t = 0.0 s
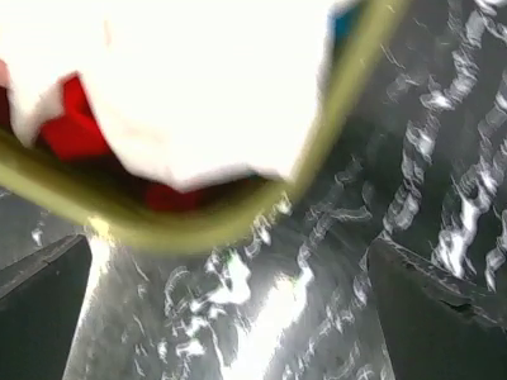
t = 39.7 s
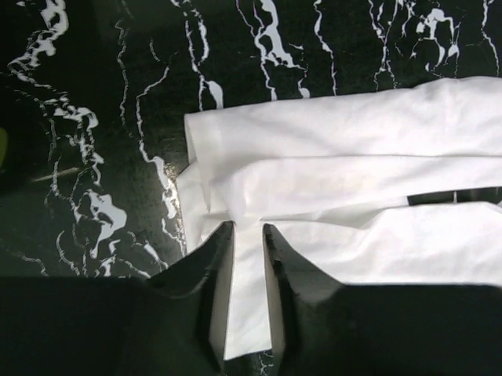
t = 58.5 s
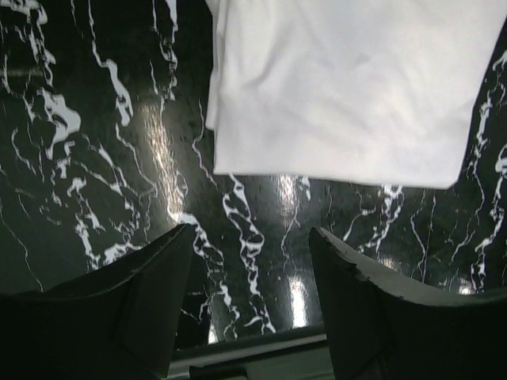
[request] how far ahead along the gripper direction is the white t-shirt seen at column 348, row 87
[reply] Around 14.6 centimetres forward.
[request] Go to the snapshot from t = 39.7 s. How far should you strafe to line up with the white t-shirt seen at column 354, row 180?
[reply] Estimate: 8.6 centimetres to the right.
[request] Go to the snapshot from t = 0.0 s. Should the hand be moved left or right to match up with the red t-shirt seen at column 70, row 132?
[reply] The answer is left.
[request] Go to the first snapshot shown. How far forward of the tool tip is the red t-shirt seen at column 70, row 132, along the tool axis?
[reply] 13.2 centimetres from the fingertips.
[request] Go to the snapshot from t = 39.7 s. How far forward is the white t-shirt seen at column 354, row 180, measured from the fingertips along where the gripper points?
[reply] Around 8.9 centimetres to go.
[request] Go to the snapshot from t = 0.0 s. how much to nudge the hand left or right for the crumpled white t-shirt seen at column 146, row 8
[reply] It's 4.4 centimetres to the left.
